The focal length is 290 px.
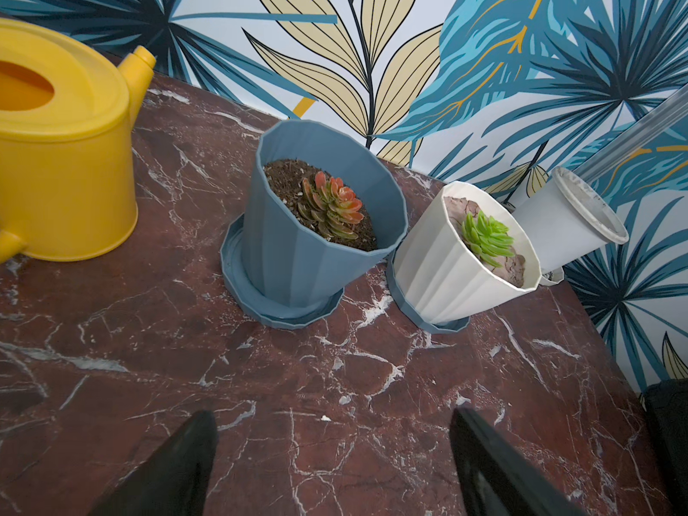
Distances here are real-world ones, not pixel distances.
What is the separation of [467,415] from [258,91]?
0.499 metres

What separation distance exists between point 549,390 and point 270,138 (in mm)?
499

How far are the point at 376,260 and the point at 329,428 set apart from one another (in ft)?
0.486

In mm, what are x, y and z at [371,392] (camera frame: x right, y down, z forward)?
(27, 127, 294)

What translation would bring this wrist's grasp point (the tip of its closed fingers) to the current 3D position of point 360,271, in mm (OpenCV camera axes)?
(17, -40, 137)

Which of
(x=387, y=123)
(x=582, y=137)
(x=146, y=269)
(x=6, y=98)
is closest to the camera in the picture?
(x=6, y=98)

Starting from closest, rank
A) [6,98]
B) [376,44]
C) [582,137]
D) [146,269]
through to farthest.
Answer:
1. [6,98]
2. [146,269]
3. [376,44]
4. [582,137]

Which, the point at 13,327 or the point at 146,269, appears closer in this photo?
the point at 13,327

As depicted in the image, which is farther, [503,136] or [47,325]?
[503,136]

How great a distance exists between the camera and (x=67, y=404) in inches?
7.21

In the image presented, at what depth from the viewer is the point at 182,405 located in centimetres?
21.3

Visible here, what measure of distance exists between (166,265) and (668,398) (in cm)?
77.7

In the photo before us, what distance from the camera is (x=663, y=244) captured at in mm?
601

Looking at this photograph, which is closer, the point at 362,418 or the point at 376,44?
the point at 362,418

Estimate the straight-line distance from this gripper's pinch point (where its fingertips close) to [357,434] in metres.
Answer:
0.198

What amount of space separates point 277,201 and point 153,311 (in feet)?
0.477

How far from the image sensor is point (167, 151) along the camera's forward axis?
12.71 inches

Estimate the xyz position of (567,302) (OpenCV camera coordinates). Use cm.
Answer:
(46.4, 8.6, 62.0)

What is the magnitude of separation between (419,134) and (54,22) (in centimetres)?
55.9

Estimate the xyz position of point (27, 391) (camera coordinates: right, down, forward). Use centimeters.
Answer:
(-20.2, 8.0, 17.7)

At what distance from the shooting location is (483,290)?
288 mm

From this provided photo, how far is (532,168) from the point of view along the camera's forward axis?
2.315ft

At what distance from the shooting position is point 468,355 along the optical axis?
390mm

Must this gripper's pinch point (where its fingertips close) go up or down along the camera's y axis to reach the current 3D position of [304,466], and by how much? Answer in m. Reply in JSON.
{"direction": "down", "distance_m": 0.106}

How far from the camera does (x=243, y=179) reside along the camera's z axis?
1.173 ft

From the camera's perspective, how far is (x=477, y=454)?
80 mm

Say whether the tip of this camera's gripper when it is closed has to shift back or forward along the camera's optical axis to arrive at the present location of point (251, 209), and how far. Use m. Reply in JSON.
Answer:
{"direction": "forward", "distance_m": 0.127}
